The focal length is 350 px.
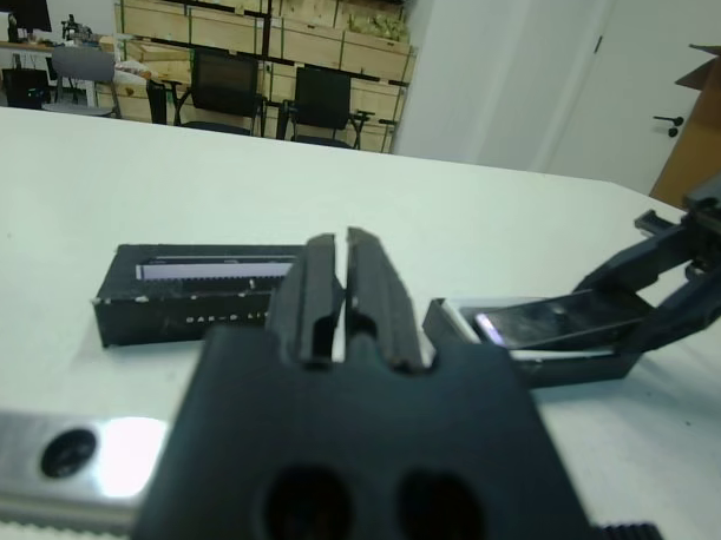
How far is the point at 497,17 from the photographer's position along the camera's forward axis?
2.379m

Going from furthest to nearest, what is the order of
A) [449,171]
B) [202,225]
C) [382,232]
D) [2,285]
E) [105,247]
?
[449,171], [382,232], [202,225], [105,247], [2,285]

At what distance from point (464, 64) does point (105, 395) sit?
114.79 inches

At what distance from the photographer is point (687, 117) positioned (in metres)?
1.903

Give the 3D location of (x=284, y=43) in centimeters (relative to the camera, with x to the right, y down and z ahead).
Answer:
(-54.5, -163.9, 247.7)

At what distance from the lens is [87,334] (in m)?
0.149

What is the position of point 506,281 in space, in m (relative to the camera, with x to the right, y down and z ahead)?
(0.115, 0.009, 0.284)

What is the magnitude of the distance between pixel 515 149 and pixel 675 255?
292.6cm

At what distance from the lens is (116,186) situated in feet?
0.994

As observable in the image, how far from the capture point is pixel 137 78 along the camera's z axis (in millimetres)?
2259

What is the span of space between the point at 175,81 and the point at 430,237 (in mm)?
2847

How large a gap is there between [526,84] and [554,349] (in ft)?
9.759

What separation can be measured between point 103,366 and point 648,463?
0.232 m

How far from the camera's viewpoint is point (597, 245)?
0.410 metres

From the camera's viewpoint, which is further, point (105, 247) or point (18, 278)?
point (105, 247)

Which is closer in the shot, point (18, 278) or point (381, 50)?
point (18, 278)

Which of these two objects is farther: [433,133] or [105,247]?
[433,133]

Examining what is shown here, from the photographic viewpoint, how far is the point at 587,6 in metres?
2.382

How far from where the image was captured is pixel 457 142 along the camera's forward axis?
8.966 ft

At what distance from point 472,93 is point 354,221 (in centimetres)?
268.5

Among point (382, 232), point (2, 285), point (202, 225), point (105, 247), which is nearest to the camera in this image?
point (2, 285)

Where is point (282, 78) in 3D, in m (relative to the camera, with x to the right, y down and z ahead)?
(-0.561, -1.383, 2.476)

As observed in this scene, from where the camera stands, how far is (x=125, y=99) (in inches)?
90.85
